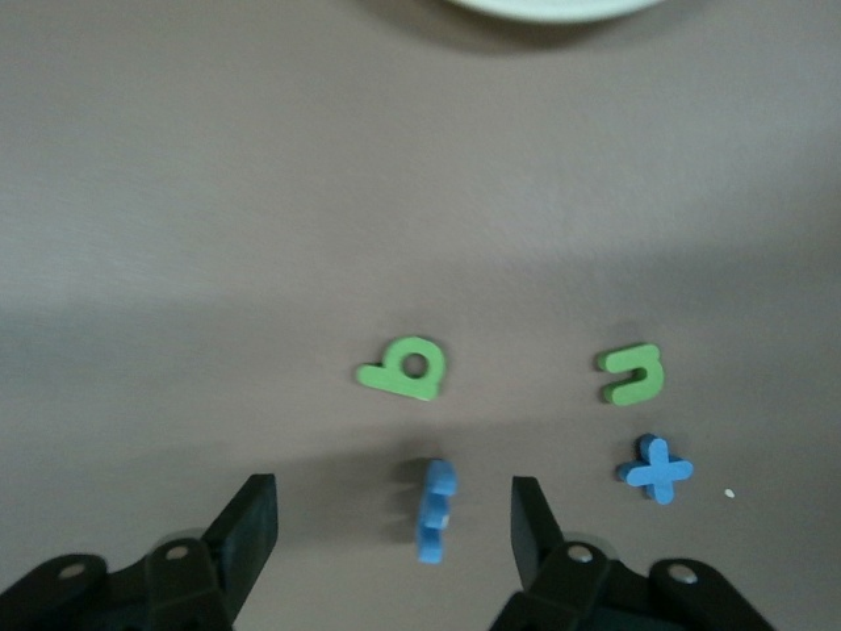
Operator: What lateral correction lines the TCP up with the blue letter at [434, 510]?
Robot: right 1.4 cm
Operator: How far forward, along the gripper's axis, is the blue letter at [434, 510] from the tips of the jaws?
Robot: 2.8 cm
Operator: How far away along the pointing direction is the green u-shaped letter at [653, 373] from the gripper fingertips?
Robot: 5.0 cm
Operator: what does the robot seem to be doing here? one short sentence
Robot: It seems to be getting ready to pick up a small blue piece sitting between its gripper fingers.
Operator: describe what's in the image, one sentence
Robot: A black two-fingered gripper is over a plain greyish surface with a few small green and blue letter- or symbol-shaped pieces, and the edge of a pale round object shows at the top.
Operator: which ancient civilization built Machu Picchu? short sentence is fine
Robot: Machu Picchu was built by the Inca in the 15th century.
Operator: I'm trying to aim at the green u-shaped letter at [653, 373] — tell me the sideways and up/down shift.
Robot: right 10.6 cm, up 3.6 cm
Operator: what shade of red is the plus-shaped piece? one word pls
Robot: Blue
